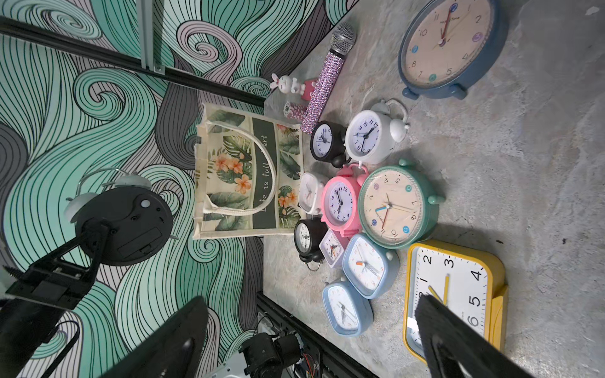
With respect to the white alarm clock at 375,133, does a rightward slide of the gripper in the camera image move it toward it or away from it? toward it
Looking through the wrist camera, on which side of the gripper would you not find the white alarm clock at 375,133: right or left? left
